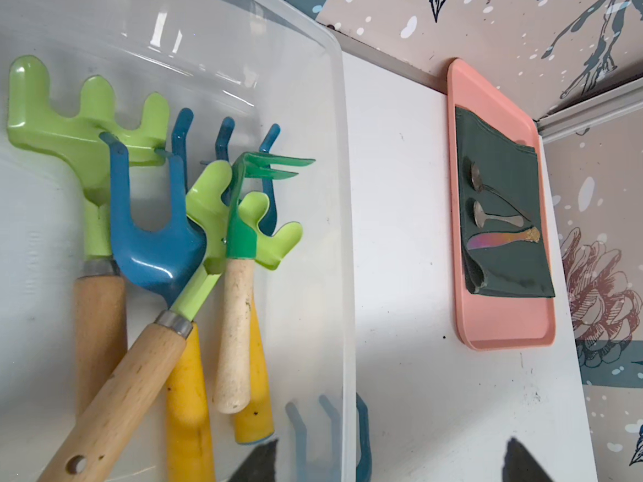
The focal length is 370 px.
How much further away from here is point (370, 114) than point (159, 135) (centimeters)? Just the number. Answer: 14
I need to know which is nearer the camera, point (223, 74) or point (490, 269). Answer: point (223, 74)
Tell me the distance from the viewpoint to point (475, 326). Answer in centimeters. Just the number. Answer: 44
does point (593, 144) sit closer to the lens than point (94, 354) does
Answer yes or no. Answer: No
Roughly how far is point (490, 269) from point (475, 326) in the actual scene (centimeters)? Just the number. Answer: 8
